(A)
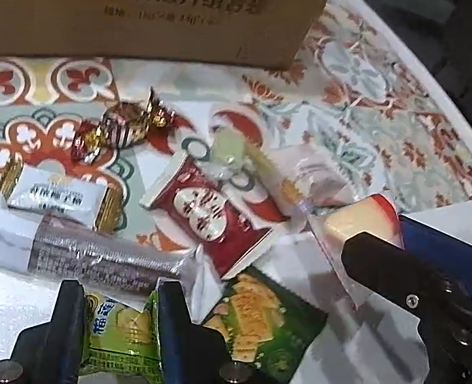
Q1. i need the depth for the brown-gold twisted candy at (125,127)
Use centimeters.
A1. 20.0

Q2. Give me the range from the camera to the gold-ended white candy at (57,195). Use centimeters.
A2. 17.0

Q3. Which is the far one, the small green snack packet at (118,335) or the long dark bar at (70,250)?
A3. long dark bar

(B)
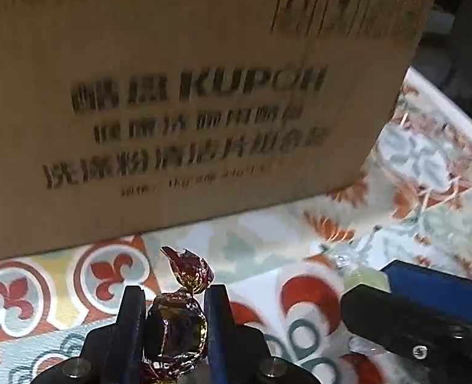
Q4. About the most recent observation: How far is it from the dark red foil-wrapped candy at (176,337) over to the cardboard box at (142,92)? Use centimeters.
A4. 8.3

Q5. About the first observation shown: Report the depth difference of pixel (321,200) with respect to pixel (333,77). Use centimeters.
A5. -12.2

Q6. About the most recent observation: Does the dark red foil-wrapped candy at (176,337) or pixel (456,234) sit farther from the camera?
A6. pixel (456,234)

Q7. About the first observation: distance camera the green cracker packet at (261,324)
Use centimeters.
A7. 17.2

